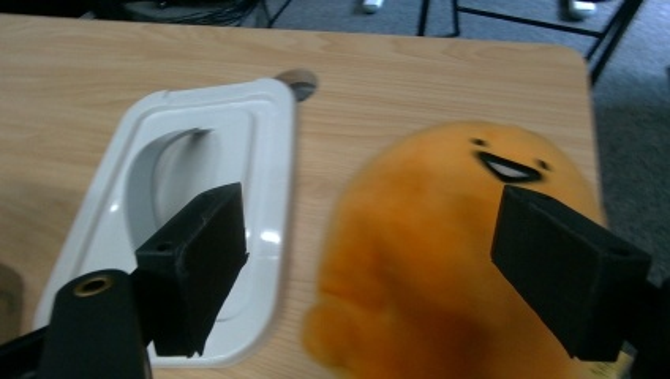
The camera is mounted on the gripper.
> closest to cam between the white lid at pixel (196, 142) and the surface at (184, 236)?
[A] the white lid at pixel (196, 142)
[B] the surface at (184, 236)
B
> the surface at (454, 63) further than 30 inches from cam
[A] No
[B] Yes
A
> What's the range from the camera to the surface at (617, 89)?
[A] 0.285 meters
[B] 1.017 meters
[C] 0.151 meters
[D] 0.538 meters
B
